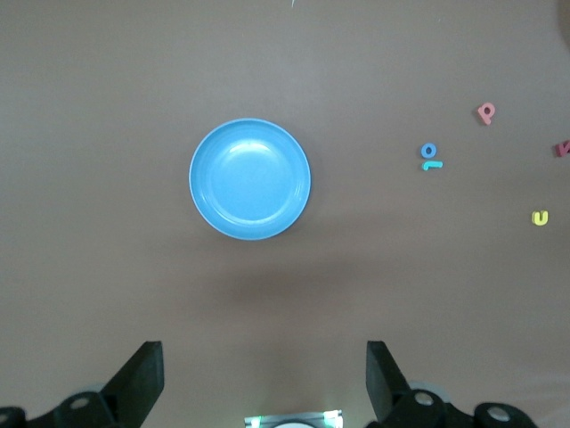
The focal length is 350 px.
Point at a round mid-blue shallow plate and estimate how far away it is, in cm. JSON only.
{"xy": [250, 173], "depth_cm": 57.8}
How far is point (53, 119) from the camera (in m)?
0.562
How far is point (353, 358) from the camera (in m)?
0.655
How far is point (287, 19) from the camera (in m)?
0.537
